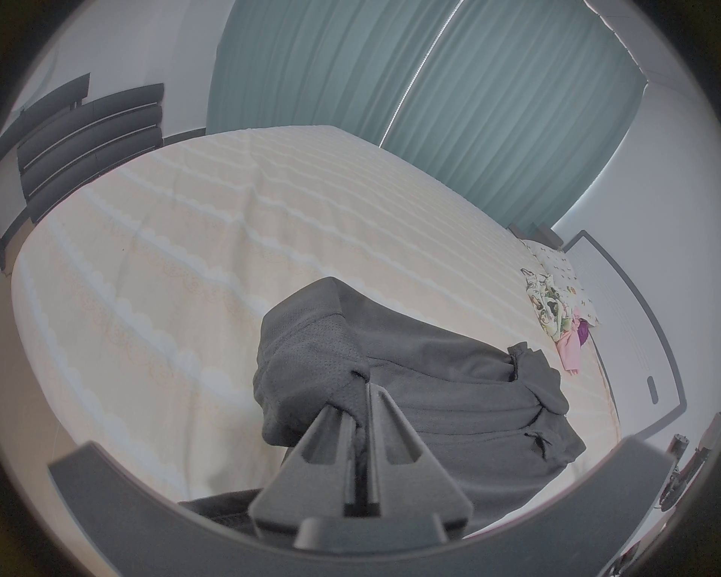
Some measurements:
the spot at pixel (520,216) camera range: 54.8 inches
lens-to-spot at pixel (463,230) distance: 22.6 inches
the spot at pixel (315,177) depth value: 14.6 inches
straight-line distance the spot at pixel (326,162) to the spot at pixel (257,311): 18.3 inches
